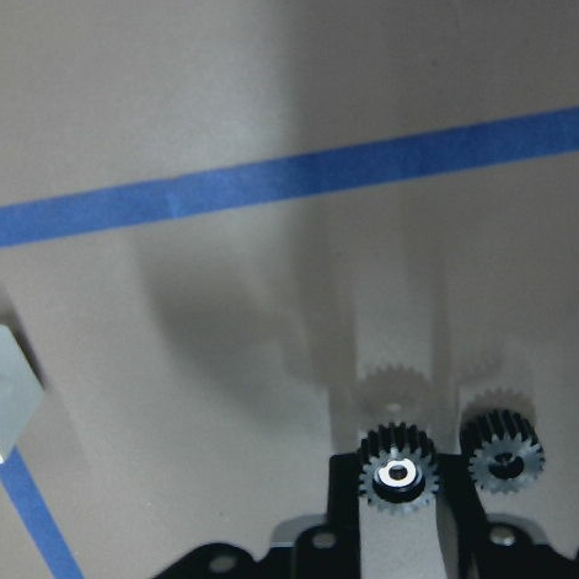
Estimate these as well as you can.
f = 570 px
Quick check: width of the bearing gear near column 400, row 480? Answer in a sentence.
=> The width of the bearing gear near column 400, row 480 is 1.9 cm.
